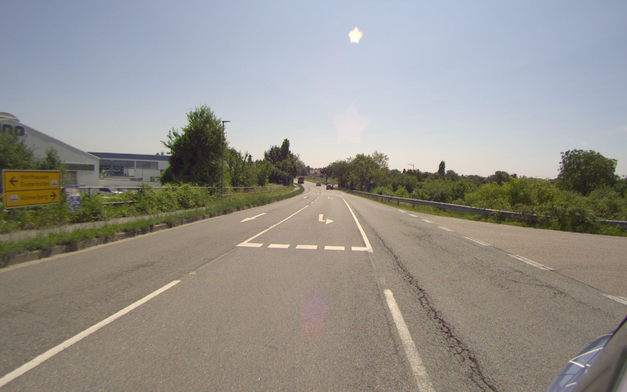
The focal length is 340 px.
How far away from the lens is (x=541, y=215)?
14.9 metres

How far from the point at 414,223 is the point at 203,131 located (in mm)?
16863

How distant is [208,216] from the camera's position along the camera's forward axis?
1545 centimetres

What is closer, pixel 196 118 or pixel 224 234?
pixel 224 234

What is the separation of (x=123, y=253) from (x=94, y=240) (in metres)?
1.76

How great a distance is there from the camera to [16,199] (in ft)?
30.4

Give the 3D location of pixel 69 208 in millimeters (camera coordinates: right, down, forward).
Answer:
(-8098, 393, 11122)

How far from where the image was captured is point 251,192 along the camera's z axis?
3422 cm

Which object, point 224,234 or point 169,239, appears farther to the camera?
point 224,234

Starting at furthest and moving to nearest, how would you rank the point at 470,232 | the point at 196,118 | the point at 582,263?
1. the point at 196,118
2. the point at 470,232
3. the point at 582,263

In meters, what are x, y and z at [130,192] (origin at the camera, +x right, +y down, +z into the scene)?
(-8.21, -0.17, 15.11)

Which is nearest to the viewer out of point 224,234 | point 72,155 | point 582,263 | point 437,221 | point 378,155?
point 582,263

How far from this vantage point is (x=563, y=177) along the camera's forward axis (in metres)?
71.7

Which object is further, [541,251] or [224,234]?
[224,234]

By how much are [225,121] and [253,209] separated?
8470mm

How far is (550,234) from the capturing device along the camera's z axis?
11720mm

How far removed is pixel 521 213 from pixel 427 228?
6.09 meters

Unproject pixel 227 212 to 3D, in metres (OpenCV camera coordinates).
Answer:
(-4.59, 0.83, 18.03)

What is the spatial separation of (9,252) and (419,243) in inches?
353

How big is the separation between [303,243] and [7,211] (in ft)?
25.6

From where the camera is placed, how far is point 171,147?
25500 millimetres

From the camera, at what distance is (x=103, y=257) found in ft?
22.2

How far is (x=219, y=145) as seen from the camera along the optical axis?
2628 cm
